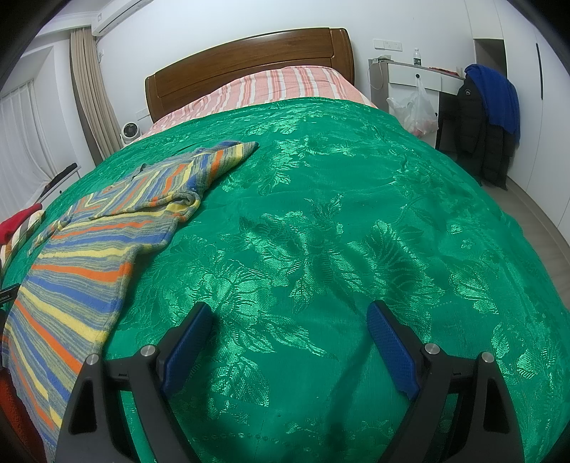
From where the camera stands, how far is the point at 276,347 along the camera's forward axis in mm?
95

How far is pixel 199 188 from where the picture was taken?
0.231 meters

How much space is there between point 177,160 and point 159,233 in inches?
9.71

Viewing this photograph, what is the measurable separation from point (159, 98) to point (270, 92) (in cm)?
111.9

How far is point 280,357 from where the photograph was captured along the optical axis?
0.297ft

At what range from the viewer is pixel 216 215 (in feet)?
0.622

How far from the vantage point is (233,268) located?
138 millimetres

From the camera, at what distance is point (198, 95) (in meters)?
1.348

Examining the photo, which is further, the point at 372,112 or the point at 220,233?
the point at 372,112

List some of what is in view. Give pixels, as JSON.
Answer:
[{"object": "wide bed", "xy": [320, 53]}]

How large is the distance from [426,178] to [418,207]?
0.211 ft

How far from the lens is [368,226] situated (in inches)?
5.62

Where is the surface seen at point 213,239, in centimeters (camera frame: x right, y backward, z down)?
(-5.7, -16.4, -0.4)

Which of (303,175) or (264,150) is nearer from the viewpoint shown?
(303,175)

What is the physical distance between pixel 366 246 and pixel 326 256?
0.083ft

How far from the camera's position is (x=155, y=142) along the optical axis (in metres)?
0.652

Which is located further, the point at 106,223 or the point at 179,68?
the point at 179,68

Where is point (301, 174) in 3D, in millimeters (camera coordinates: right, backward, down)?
(14, -220, -72)
